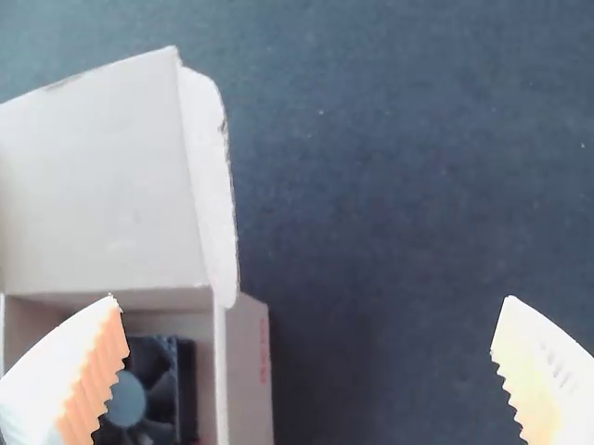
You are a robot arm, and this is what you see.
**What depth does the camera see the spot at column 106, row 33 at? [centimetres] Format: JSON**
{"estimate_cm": 45.7}

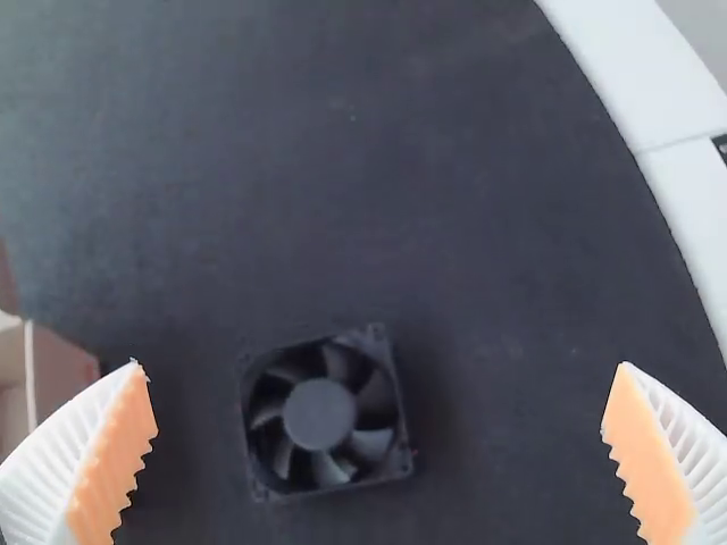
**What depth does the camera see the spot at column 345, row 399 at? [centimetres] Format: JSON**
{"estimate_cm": 34.4}

